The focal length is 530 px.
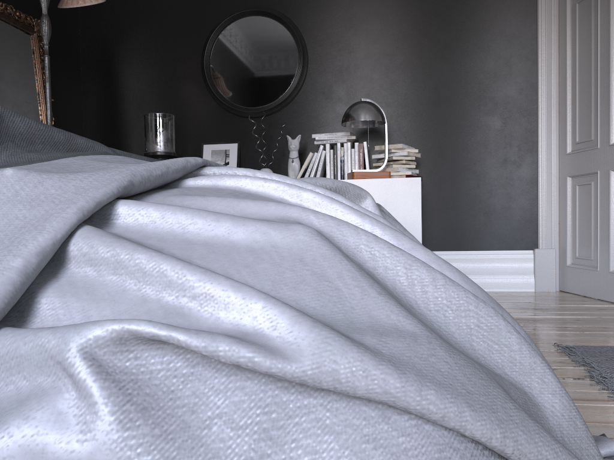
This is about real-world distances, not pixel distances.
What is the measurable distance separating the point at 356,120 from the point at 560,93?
5.57ft

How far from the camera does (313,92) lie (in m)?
4.44

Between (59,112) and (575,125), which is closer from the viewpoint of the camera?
(575,125)

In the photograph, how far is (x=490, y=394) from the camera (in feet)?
1.85

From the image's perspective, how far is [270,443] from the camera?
46 cm

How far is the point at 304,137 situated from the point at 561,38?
6.99 feet

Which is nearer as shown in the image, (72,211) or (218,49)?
(72,211)

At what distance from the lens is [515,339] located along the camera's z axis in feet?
2.38

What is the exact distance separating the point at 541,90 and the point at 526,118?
0.24 meters

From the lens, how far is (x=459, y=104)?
4263 millimetres

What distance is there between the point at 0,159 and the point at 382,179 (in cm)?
303

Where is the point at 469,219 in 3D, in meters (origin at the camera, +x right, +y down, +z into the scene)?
(1.31, -0.17, 4.29)

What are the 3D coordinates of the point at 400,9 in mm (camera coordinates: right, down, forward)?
(755, -1870, 4305)

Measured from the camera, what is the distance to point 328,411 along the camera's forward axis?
0.49m

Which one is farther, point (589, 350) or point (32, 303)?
point (589, 350)

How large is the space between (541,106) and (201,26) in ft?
9.44

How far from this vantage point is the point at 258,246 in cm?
62

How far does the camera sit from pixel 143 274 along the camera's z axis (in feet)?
1.78

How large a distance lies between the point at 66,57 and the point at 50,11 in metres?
0.38

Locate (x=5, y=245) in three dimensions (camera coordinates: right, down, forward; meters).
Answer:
(-0.32, 0.01, 0.56)

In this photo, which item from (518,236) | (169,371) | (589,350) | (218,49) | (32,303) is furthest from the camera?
(218,49)

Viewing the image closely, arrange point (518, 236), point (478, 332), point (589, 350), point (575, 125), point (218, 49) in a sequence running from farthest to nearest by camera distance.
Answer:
point (218, 49)
point (518, 236)
point (575, 125)
point (589, 350)
point (478, 332)

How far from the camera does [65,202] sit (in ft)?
2.05
